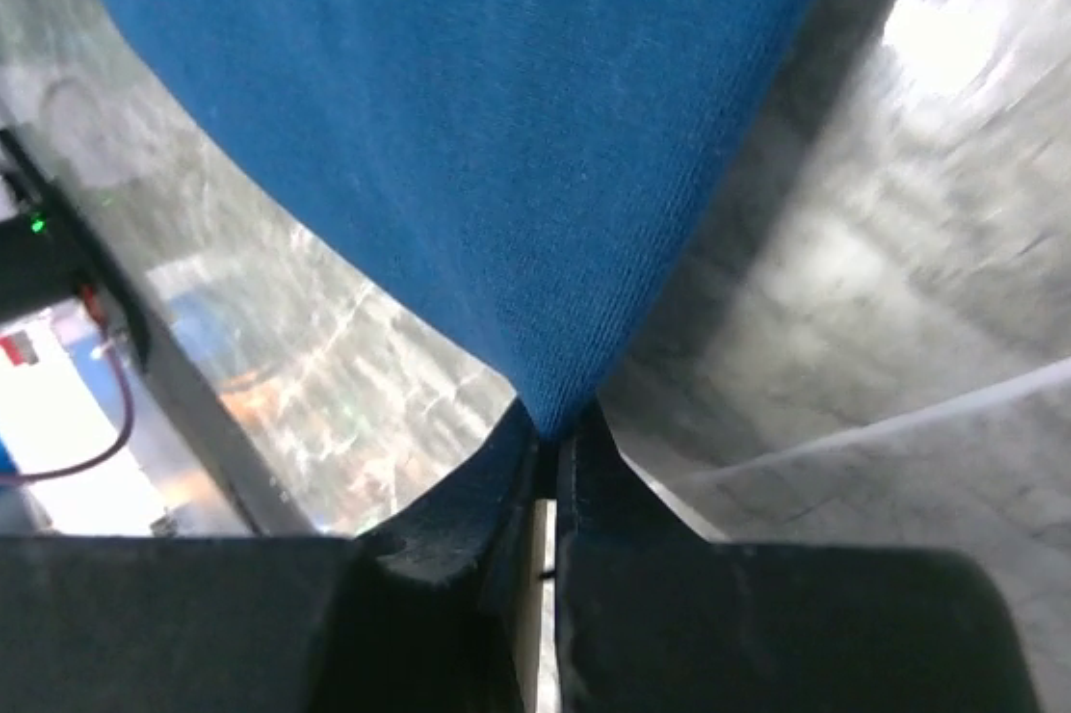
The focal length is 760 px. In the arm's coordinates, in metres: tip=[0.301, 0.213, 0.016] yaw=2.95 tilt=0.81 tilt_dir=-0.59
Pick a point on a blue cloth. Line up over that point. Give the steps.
Blue cloth: at (490, 64)
Going straight down, the gripper lands at: (575, 392)
Error right in the picture ~ -0.007 m
Error up in the picture ~ 0.066 m
Picture right, in the arm's axes = (cos(yaw), sin(yaw)) = (cos(2.95), sin(2.95)) = (-0.982, 0.190)
Picture up, in the arm's axes = (-sin(yaw), cos(yaw)) = (-0.190, -0.982)
Move = error right * picture right + error up * picture up = -0.007 * (-0.982, 0.190) + 0.066 * (-0.190, -0.982) = (-0.006, -0.066) m
Target = tip + move = (0.301, 0.213) + (-0.006, -0.066) = (0.295, 0.147) m
Length of the move = sqrt((-0.006)**2 + (-0.066)**2) = 0.066 m
Lined up to begin with (within 0.02 m)? 0.066 >= 0.02, so no
